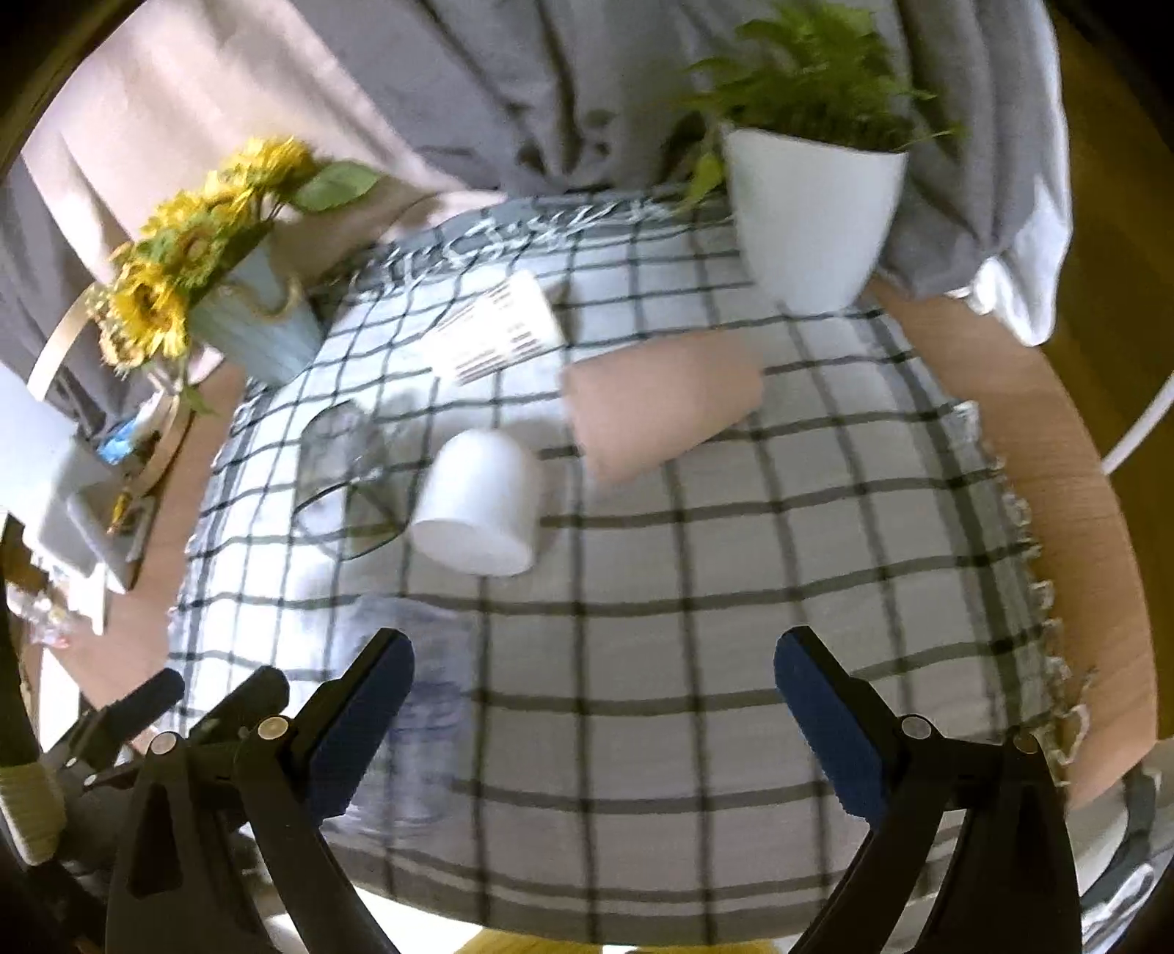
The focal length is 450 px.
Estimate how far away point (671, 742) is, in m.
0.201
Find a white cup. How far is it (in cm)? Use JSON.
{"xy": [475, 518], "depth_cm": 21.0}
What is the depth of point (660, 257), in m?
0.388
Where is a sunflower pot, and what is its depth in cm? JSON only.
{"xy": [254, 316], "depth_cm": 33.3}
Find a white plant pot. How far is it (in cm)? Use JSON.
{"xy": [813, 207], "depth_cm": 23.2}
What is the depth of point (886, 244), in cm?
31.7
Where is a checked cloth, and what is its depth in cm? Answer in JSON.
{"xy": [642, 793], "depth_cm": 19.0}
